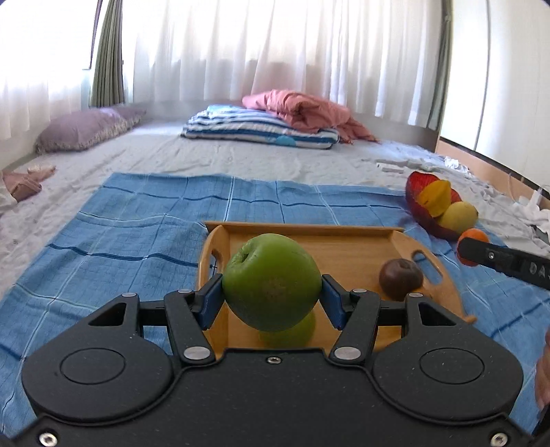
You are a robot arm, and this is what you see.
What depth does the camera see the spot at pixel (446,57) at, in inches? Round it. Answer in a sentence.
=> In camera coordinates, the spot at pixel (446,57) has a depth of 50 inches.
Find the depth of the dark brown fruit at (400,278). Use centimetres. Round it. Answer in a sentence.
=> The distance from the camera to the dark brown fruit at (400,278) is 30 centimetres.
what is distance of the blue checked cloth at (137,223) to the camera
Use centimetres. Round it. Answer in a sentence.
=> The z-distance from the camera to the blue checked cloth at (137,223) is 41 centimetres.
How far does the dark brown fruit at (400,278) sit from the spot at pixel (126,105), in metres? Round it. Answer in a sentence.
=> The distance separating the spot at pixel (126,105) and the dark brown fruit at (400,278) is roughly 1.74 metres.
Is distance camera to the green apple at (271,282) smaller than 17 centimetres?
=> Yep.
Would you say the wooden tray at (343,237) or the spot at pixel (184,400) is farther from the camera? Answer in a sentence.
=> Of the wooden tray at (343,237) and the spot at pixel (184,400), the one with the larger depth is the wooden tray at (343,237).
